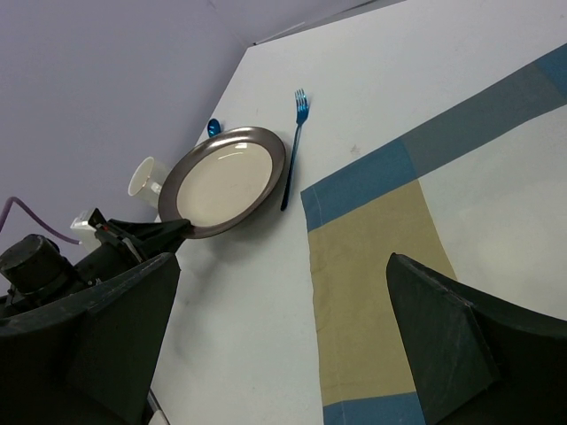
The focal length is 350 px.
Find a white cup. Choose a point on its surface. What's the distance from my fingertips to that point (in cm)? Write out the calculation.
Where the fingertips would meet: at (280, 260), depth ≈ 14.9 cm
White cup: at (151, 174), depth ≈ 61.5 cm
Ahead = object depth - fingertip depth = 61.5 - 14.9 = 46.6 cm
Right of the fingertips ≈ -22.8 cm
Down from the fingertips ≈ -8.5 cm
Straight-line distance = √(ahead² + right² + down²) = √(46.6² + (-22.8)² + (-8.5)²) = 52.6 cm
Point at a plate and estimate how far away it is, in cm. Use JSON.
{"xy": [225, 177], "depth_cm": 57.7}
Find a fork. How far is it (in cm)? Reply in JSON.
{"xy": [302, 105], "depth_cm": 56.8}
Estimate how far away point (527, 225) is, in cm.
27.4
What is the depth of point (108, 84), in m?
0.72
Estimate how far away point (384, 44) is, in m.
0.51
